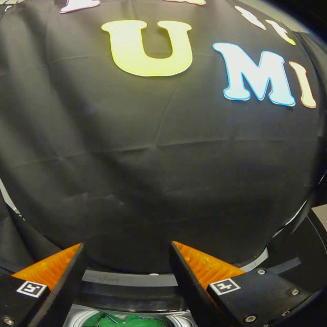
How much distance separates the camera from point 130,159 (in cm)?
56.3

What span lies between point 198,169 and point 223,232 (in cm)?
41.1

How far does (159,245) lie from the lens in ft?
2.29

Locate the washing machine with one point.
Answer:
[126,295]

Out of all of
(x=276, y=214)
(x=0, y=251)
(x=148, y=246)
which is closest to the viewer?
(x=0, y=251)

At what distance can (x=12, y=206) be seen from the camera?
43.7 centimetres

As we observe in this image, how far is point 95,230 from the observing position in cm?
58.7

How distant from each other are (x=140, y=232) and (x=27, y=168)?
51.3 cm

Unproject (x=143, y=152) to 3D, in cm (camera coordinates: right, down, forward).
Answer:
(-6.6, -4.4, 57.0)

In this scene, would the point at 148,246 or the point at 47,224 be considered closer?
the point at 47,224

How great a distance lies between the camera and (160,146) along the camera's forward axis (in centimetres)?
58.4

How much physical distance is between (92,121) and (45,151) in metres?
0.19

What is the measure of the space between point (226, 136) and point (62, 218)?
70.8 centimetres

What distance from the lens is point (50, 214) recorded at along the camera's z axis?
50.0 centimetres

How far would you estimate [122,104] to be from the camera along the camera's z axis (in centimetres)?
51.5

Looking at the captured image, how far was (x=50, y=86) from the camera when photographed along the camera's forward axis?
407mm

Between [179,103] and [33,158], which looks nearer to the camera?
[33,158]

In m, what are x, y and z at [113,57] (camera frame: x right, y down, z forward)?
(-0.143, -0.418, 0.462)
